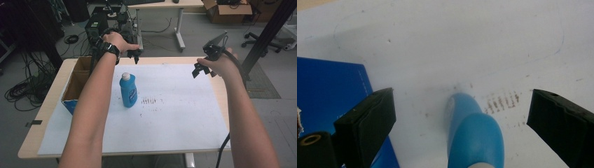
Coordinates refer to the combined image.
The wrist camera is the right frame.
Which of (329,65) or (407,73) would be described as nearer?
(329,65)

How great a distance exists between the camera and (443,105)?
296 mm

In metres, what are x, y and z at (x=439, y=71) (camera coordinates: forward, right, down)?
(0.289, -0.012, -0.024)

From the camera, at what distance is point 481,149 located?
130 millimetres

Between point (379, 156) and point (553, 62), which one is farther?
point (553, 62)

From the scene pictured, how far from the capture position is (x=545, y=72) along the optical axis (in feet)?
0.976

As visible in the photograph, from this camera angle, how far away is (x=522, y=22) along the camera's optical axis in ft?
0.937

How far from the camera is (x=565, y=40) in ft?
0.959

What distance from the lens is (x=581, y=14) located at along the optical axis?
28.8 centimetres

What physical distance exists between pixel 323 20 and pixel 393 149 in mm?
272

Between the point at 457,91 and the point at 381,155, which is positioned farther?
the point at 457,91

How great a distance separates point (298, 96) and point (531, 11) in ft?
1.187

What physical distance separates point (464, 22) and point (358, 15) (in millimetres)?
193

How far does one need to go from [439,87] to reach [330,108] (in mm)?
171

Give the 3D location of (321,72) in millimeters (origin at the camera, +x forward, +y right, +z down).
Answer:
(174, -144, -13)

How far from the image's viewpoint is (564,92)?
303 millimetres

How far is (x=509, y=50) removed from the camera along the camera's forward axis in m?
0.290
